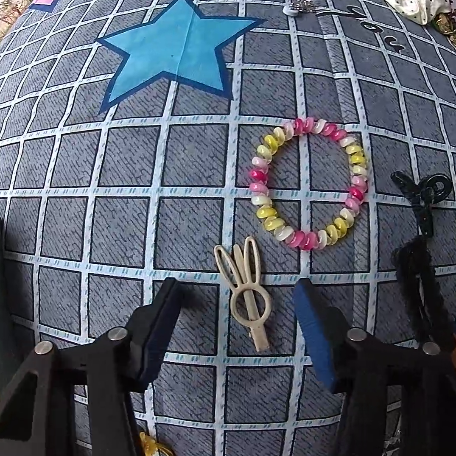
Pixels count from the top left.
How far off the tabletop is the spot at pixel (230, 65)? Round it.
0 centimetres
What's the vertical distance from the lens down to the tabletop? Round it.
13 centimetres
